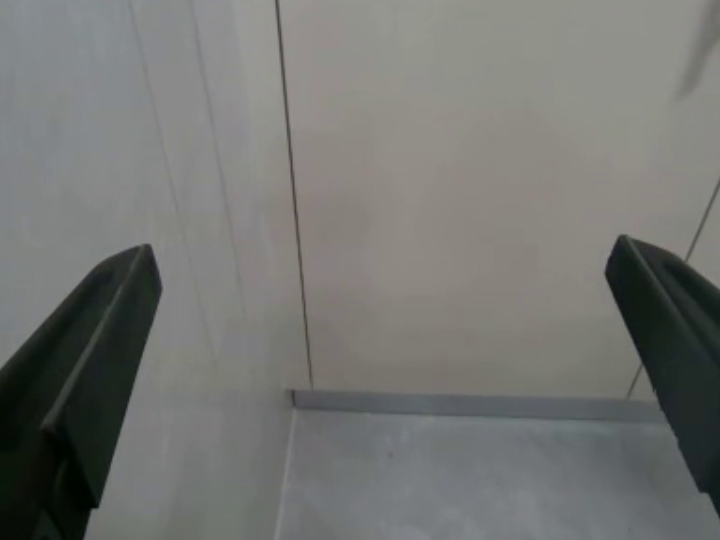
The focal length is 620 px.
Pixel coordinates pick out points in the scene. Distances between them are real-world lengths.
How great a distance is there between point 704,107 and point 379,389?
1.547 feet

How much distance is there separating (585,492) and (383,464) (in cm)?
26.5

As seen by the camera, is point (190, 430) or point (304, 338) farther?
point (304, 338)

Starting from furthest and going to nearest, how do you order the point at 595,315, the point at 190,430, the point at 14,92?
the point at 595,315, the point at 190,430, the point at 14,92

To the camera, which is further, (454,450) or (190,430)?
(454,450)

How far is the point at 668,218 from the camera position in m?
0.61

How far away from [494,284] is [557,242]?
0.08m

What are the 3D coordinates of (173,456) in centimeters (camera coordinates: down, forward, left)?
(11.2, 36.2, 11.2)

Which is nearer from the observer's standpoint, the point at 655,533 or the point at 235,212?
the point at 235,212

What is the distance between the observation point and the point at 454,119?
54.9 centimetres

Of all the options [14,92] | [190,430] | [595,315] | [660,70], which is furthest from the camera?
[595,315]

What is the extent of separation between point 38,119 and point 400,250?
45.8cm

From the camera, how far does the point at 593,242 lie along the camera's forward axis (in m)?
0.63

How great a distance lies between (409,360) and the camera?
0.75 m

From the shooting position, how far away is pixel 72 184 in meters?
0.23

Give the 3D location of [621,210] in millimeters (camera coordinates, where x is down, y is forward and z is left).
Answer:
(-57, 606, -255)

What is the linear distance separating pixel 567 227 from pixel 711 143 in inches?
5.64

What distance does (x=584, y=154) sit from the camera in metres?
0.57

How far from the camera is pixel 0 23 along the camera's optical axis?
0.19m

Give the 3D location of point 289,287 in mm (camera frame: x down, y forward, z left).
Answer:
(20, 672, 76)

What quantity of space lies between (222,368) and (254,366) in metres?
0.12

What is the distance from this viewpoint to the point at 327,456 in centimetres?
82.6

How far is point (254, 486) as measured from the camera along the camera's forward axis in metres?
0.59
